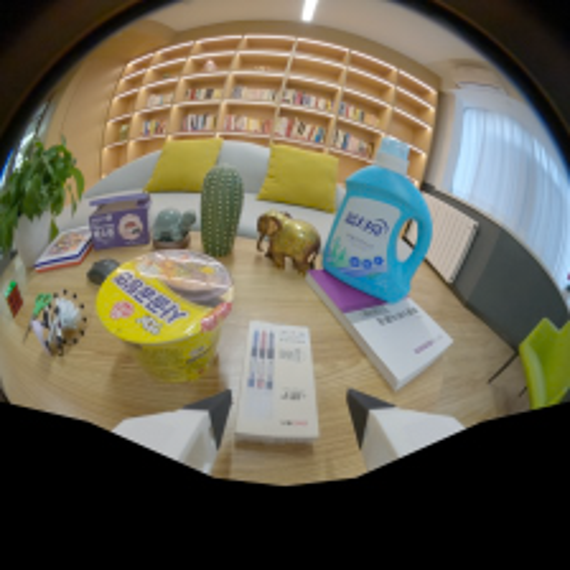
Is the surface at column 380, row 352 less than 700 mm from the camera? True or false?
True
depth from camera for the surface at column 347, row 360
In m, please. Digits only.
0.279
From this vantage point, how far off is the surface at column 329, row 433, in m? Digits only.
0.190
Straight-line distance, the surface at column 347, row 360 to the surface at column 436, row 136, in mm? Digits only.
3014
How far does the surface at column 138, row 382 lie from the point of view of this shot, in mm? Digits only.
191
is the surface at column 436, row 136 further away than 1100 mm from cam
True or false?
True
